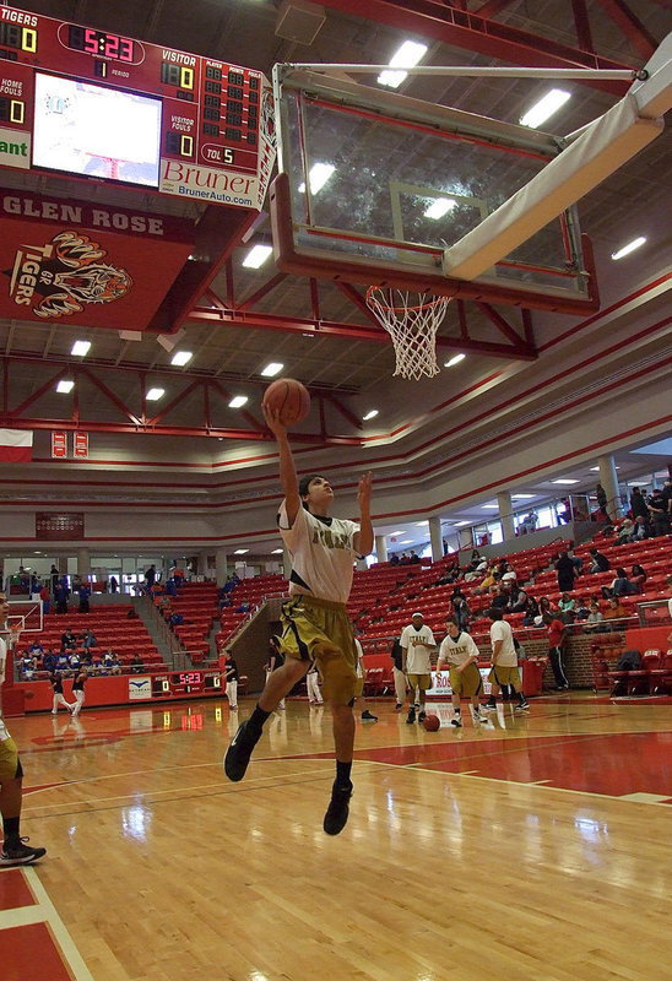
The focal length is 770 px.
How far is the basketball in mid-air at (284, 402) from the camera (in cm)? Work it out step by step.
Edges: (287, 377), (287, 427)
True size ≈ 24.5 cm
Size in pixels = 427 − 377 = 50 px
Distance = focal length × true size ÷ size in pixels = 770 × 24.5 ÷ 50 = 377.3 cm
